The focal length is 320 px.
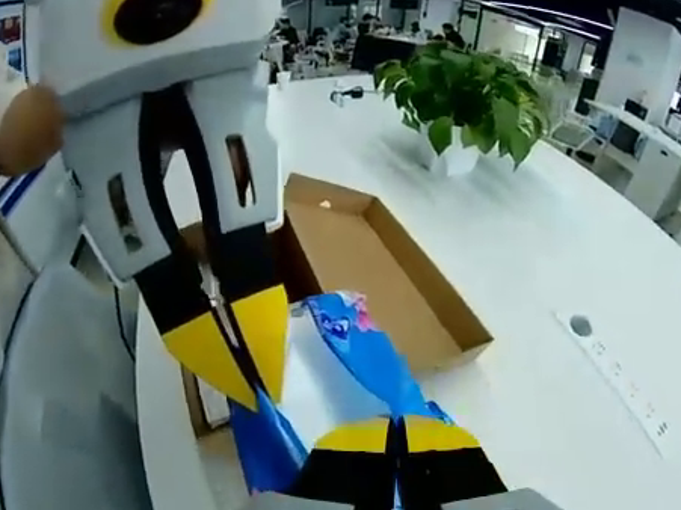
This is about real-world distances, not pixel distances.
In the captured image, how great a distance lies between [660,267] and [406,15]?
6.668 metres

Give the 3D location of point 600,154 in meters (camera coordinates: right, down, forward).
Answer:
(2.995, -1.292, 2.717)

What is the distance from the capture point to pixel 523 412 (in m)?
0.277

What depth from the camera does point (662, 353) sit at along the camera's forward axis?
287mm

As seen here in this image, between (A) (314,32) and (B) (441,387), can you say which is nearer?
(B) (441,387)

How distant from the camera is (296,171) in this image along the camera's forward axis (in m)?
0.690

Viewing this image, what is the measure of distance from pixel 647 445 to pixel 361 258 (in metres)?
0.466

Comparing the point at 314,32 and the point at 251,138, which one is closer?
the point at 251,138

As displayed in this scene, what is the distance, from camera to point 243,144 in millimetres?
106

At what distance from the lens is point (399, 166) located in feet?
2.284

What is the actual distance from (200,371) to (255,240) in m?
0.051

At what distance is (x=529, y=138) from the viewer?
51.2 cm

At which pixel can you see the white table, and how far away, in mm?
[622,298], 381 mm

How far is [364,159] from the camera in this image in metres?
0.728

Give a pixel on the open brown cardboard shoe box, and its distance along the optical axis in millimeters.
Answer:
(411, 275), 417 millimeters

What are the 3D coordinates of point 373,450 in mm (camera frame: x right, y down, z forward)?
(8, 56, 79)

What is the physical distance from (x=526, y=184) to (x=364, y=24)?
6228 mm

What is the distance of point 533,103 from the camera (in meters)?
0.488

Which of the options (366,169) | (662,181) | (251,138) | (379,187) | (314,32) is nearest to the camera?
(251,138)
